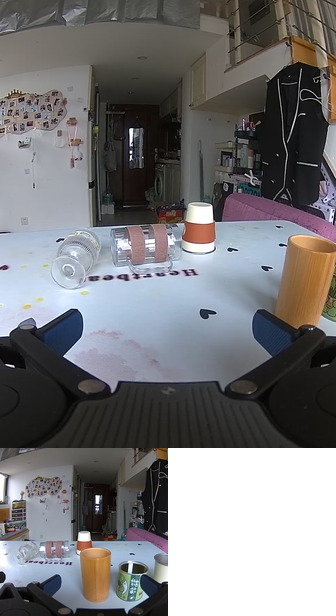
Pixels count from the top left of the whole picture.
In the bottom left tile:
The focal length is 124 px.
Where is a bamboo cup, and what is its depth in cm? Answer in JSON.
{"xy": [95, 573], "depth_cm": 25.4}
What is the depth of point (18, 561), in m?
0.428
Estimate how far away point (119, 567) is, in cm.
28.6
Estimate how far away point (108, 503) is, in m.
4.507
